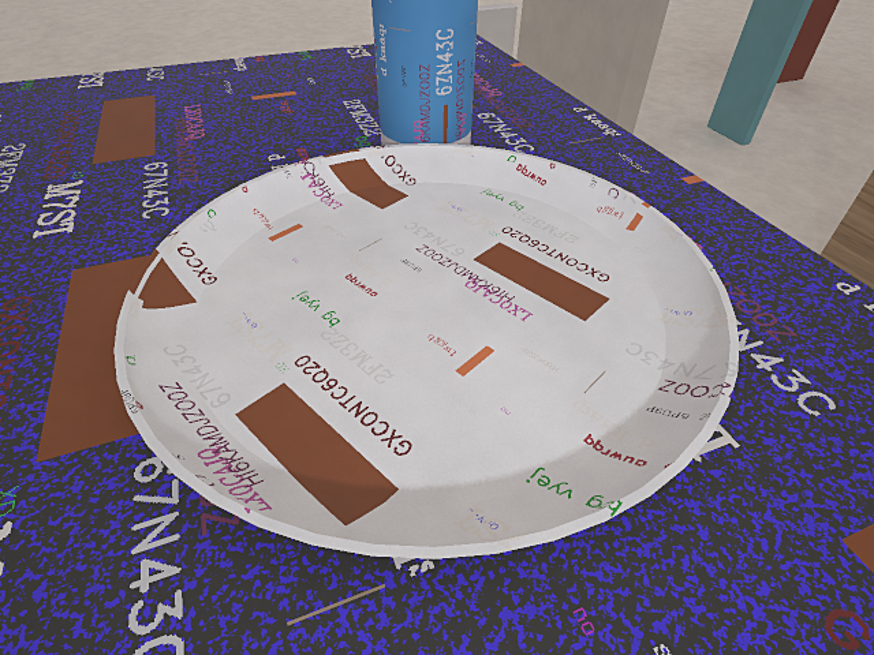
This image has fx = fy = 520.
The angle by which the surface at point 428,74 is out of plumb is 0 deg.
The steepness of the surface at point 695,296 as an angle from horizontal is 36 deg.
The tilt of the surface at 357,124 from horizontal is 0 deg.
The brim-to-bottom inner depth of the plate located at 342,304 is 1.6cm.
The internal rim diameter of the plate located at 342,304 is 27.0cm.
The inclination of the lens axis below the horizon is 44 deg.
